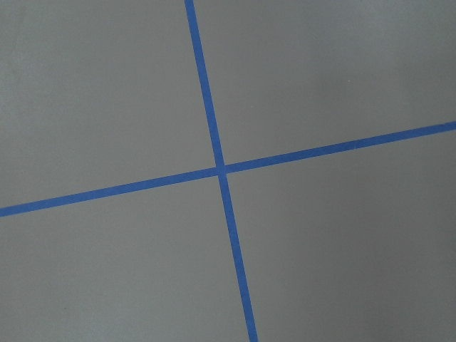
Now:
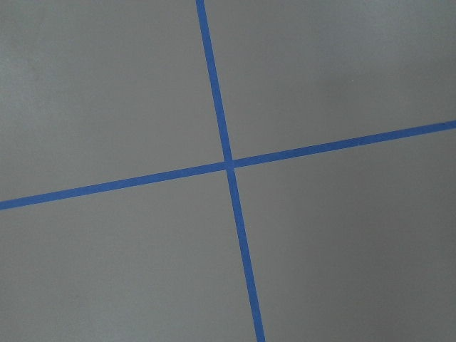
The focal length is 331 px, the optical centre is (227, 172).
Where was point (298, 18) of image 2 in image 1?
[292, 15]
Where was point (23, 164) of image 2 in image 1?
[6, 172]
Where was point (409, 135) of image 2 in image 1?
[407, 137]
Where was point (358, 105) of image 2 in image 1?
[354, 106]
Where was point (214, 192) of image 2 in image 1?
[205, 199]
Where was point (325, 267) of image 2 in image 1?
[320, 274]
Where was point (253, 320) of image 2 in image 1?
[247, 330]
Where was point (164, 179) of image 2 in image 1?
[154, 186]
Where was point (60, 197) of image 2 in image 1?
[45, 206]
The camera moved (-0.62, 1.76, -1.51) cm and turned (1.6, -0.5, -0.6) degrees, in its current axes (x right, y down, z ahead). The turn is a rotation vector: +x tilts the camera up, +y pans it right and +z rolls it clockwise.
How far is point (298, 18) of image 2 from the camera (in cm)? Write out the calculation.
Same point in image 1: (292, 15)
Lens distortion: small
Without the rotation = (292, 15) rotated by (-1.6, 0.5, 0.6) degrees = (296, 27)
Shift in y = 27 - 18 = 9 px, too small to triangulate
Depth by eye ~ 41.0 cm
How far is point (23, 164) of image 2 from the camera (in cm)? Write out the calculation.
Same point in image 1: (6, 172)
Lens distortion: small
Without the rotation = (6, 172) rotated by (-1.6, 0.5, 0.6) degrees = (10, 179)
Shift in y = 179 - 164 = 15 px
Pixels from centre = 179 - 172 = 7 px
Depth = (focal length * move down - pixels from centre * move ahead) / shift = (331 * 1.76 - 7 * (-1.51)) / 15 = (582.56 - (-10.57)) / 15 = 593.13 / 15 = 39.5 cm
